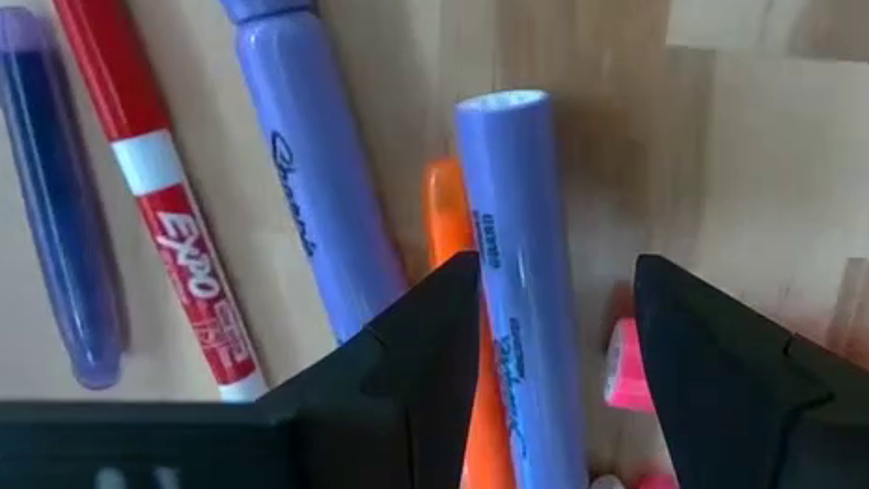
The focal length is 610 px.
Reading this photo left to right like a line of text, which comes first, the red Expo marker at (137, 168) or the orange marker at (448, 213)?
The red Expo marker
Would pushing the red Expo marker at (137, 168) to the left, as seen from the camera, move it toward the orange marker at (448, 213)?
No
